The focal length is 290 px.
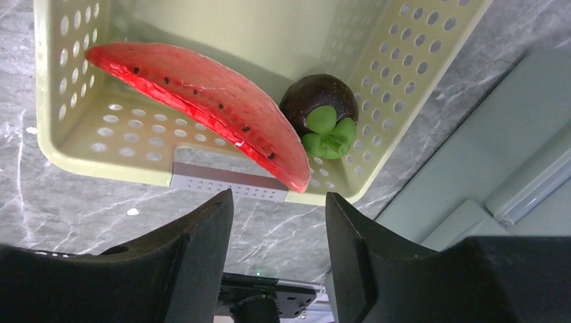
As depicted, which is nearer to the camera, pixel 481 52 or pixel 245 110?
pixel 245 110

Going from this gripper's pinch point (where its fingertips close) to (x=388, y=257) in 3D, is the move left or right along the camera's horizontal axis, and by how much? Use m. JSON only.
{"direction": "right", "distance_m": 0.026}

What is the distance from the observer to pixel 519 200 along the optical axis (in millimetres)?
252

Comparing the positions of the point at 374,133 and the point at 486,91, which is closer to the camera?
the point at 374,133

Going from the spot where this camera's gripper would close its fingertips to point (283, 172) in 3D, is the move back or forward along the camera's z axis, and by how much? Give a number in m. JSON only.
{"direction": "forward", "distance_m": 0.034}

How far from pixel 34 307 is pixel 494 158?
0.339 meters

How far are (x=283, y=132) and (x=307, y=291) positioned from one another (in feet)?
1.103

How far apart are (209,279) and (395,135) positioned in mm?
160

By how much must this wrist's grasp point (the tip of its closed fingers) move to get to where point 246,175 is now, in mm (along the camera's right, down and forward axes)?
(-25, -8, 55)

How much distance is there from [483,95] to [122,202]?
0.394m

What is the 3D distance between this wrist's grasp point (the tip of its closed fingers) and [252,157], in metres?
0.048

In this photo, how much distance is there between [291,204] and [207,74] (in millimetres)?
188

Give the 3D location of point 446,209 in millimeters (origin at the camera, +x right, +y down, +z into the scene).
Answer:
(163, 52, 304)

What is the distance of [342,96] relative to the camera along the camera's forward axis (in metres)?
0.215

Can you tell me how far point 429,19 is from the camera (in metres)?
0.198

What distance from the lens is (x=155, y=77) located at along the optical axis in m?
0.174

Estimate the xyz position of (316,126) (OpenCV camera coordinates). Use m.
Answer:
(0.018, -0.024, 0.210)

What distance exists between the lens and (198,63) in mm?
200

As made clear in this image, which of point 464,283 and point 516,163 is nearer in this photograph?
point 464,283

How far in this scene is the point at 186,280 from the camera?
0.082m

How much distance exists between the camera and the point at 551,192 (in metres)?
0.243

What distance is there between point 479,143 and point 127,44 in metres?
0.327

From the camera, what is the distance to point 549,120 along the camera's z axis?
255mm

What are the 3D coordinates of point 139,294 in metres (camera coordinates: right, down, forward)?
(-0.030, 0.026, 0.057)

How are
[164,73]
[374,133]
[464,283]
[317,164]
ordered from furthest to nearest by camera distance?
1. [317,164]
2. [374,133]
3. [164,73]
4. [464,283]

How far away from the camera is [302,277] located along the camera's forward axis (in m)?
0.437

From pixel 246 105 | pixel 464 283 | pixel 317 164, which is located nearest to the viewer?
pixel 464 283
